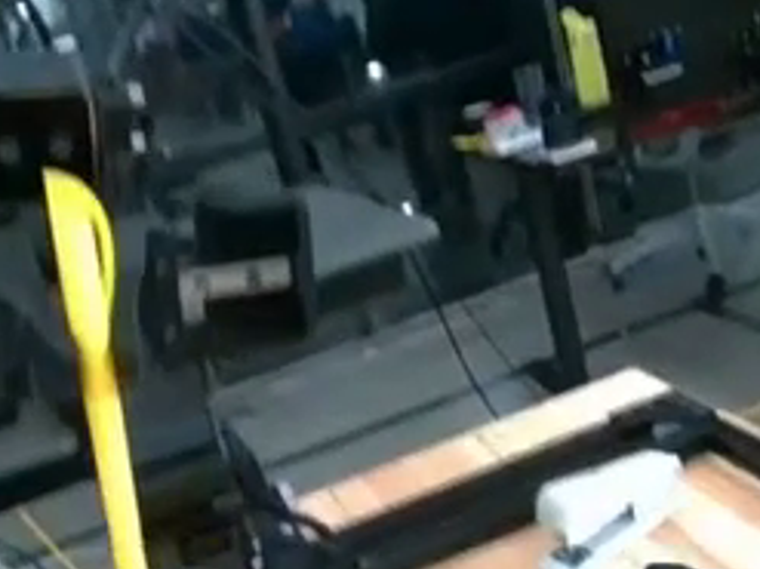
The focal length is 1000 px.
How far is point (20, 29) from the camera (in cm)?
37.8
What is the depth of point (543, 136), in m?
2.566
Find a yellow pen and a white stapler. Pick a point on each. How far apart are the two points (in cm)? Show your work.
Yellow pen: pixel (78, 222), depth: about 30.3 cm
White stapler: pixel (598, 509), depth: about 65.7 cm
Difference in the image plane: about 27.2 cm
Depth difference = 65.7 - 30.3 = 35.4 cm
Distance = sqrt(difference in the image plane^2 + depth difference^2) = sqrt(27.2^2 + 35.4^2) = 44.6 cm
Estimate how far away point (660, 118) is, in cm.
236.6
